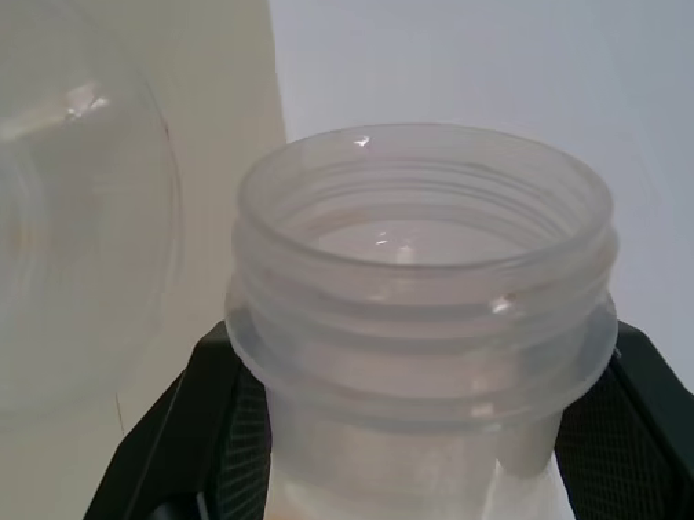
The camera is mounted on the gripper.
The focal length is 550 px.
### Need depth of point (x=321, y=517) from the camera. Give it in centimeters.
9.1 centimeters

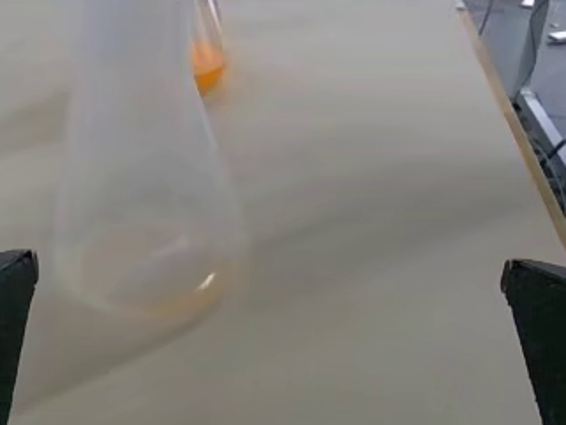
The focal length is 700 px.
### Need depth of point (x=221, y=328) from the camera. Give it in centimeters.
26.5 centimeters

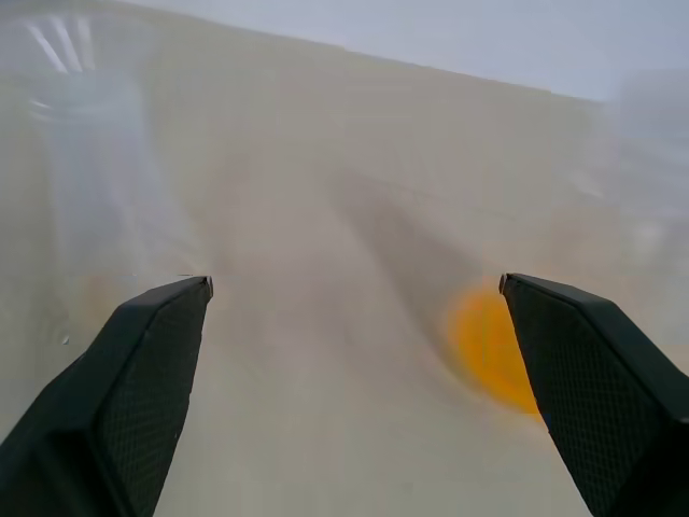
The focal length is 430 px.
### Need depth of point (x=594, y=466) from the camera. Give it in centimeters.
6.7 centimeters

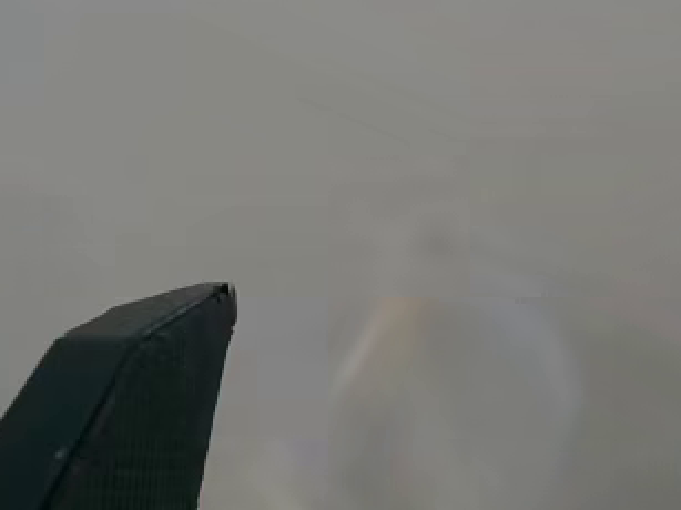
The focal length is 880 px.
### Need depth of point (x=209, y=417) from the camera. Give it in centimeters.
9.3 centimeters

